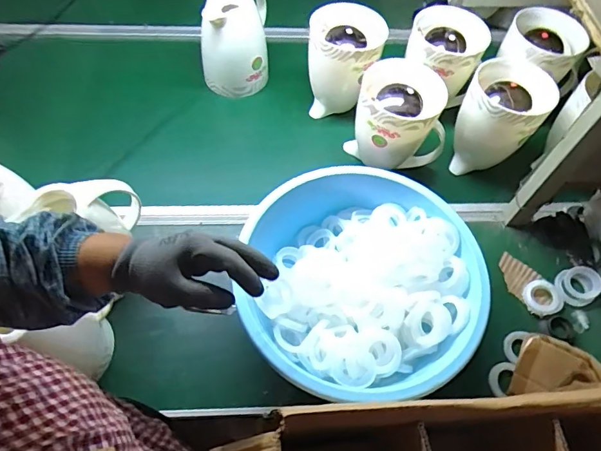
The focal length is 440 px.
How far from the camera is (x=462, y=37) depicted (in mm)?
922

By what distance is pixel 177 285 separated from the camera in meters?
0.408

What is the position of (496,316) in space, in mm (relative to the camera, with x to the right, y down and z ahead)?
(345, 160, 776)

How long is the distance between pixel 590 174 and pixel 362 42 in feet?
1.597

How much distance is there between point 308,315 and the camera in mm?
707

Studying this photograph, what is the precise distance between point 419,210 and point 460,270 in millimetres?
118

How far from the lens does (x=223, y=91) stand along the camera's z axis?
1.010 m

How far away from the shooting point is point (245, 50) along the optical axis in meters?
0.920

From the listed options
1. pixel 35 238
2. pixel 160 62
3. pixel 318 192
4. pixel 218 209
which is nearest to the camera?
pixel 35 238

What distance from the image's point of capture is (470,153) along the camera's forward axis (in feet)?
2.925

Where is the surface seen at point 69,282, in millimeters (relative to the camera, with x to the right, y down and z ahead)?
(-224, 55, 427)

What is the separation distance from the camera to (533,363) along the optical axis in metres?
0.699

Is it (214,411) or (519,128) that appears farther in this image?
(519,128)

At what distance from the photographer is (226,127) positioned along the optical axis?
1060 mm

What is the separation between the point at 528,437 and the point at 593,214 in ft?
1.609

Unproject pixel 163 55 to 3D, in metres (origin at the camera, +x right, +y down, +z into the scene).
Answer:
(-0.346, -0.429, 1.113)

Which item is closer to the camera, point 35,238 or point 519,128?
point 35,238

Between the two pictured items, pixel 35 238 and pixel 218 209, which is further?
pixel 218 209

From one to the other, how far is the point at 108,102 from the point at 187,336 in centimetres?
83.9

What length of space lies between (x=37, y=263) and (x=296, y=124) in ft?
2.235

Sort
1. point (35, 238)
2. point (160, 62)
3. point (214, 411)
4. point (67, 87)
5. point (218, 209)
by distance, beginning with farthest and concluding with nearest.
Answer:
point (67, 87) > point (160, 62) > point (218, 209) > point (214, 411) > point (35, 238)

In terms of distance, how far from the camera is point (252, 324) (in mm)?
605

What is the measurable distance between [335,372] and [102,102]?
1.047 metres
